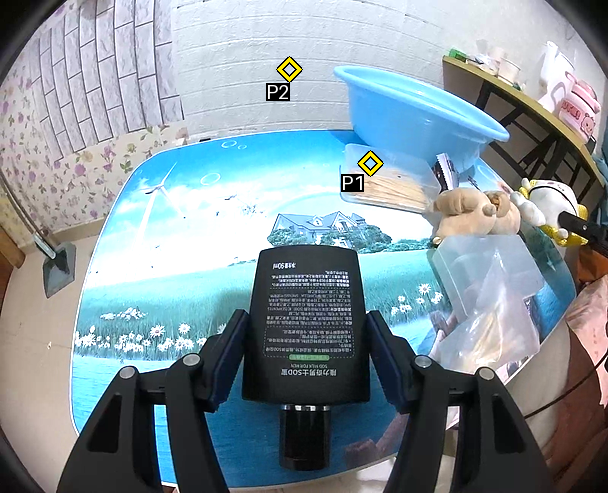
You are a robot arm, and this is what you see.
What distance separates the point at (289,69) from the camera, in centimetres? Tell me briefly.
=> I'd estimate 53.3 cm.
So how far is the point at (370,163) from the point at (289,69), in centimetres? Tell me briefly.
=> About 59.6 cm apart.
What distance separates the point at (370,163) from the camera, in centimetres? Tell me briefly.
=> 18.8 cm from the camera.
